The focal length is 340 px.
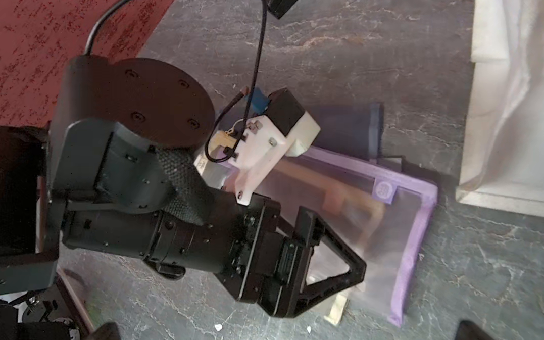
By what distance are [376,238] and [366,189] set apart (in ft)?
0.153

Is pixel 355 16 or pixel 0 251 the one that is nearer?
pixel 0 251

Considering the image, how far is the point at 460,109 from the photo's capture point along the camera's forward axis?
32.7cm

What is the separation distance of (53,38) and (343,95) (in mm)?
483

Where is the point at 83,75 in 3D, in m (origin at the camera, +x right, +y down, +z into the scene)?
(-0.087, -0.041, 0.158)

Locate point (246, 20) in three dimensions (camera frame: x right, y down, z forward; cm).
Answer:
(-3.7, -20.9, 49.9)

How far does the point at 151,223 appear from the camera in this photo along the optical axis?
21.6 centimetres

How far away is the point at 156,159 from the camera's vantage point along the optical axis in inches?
6.53

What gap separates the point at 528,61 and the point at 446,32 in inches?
10.10

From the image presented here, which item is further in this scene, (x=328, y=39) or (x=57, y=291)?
(x=57, y=291)

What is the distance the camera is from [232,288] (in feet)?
0.780

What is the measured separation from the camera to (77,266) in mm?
496

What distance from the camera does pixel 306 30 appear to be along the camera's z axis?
44.4 cm

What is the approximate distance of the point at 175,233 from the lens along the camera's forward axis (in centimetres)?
22.2

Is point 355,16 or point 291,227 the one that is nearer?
point 291,227

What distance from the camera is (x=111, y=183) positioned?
0.584 feet

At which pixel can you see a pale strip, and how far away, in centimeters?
[337, 307], 32.4 centimeters

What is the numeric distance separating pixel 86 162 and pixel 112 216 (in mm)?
51
